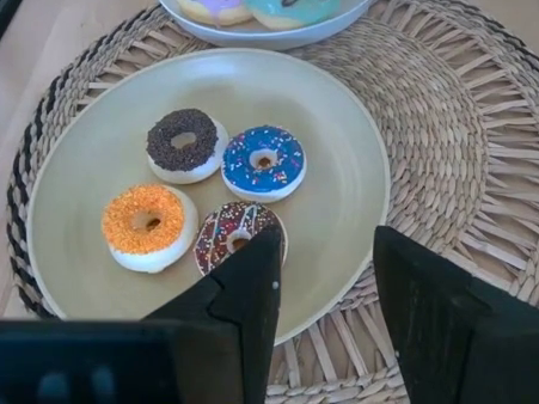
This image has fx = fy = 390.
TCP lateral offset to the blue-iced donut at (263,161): 27 mm left
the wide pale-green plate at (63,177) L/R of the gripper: left
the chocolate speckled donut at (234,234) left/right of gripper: left
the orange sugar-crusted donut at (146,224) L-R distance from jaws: 89 mm left
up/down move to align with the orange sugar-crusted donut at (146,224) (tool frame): 35 mm down
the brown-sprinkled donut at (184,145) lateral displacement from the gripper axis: 76 mm left
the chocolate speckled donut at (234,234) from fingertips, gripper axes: 40 mm left, 37 mm down, 83 mm forward
